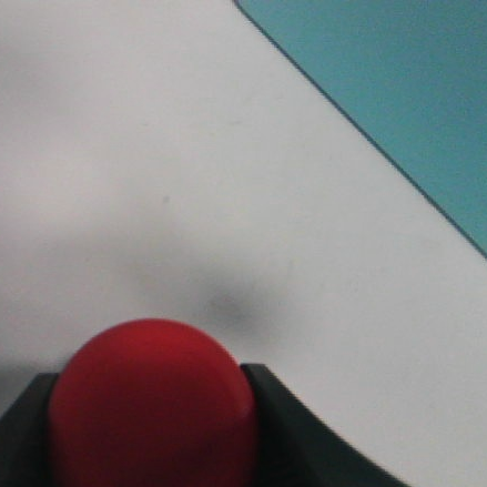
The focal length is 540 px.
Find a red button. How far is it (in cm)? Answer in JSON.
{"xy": [154, 420], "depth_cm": 8.5}
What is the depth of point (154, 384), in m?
0.087
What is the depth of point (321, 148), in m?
0.206
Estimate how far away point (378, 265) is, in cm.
19.8
